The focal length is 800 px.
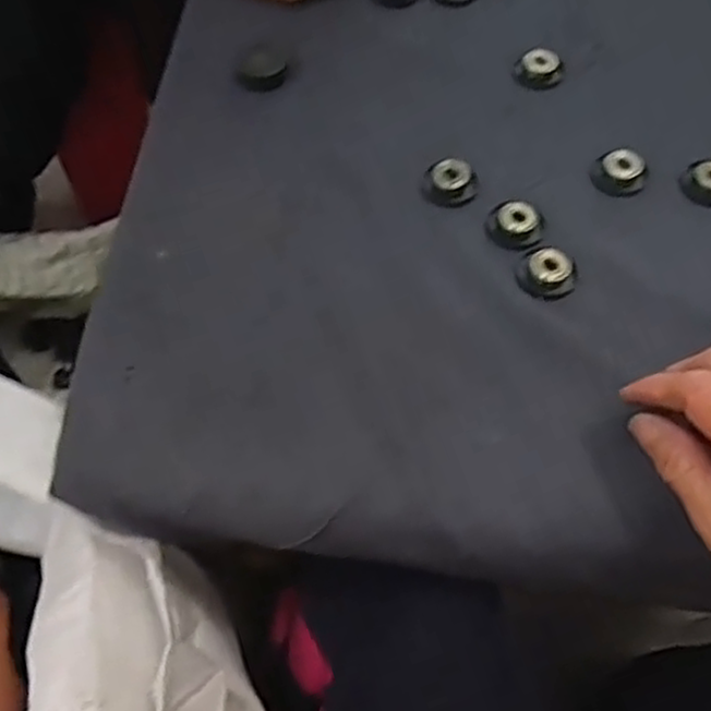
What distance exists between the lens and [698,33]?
563mm

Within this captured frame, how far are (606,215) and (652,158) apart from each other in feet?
0.19

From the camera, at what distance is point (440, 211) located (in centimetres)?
47.0

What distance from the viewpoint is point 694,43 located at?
0.55 metres

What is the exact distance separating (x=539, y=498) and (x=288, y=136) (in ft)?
0.88

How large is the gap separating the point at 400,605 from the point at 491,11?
41.4 centimetres

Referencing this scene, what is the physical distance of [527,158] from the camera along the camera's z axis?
1.636ft

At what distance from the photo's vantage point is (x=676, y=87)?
1.726 feet

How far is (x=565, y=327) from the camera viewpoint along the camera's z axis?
1.400 ft

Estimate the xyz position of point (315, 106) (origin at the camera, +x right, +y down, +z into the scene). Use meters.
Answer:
(-0.025, -0.159, 0.510)

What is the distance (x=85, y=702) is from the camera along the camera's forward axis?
36.8 centimetres

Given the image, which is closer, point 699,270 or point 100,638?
point 100,638

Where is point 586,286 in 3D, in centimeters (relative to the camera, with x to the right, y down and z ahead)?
(12.8, -3.8, 44.4)

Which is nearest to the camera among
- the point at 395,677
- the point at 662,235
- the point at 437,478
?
the point at 437,478

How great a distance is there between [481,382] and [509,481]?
0.05 m

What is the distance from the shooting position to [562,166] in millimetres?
494

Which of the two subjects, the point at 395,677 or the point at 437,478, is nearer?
the point at 437,478

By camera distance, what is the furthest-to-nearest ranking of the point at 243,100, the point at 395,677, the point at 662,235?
1. the point at 243,100
2. the point at 662,235
3. the point at 395,677

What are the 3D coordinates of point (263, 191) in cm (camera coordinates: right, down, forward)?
(-5.4, -9.7, 47.2)

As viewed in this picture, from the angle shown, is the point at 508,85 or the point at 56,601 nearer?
the point at 56,601

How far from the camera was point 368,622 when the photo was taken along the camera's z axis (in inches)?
16.80

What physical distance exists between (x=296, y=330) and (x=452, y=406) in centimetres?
9.1

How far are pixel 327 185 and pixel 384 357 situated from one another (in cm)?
12.3
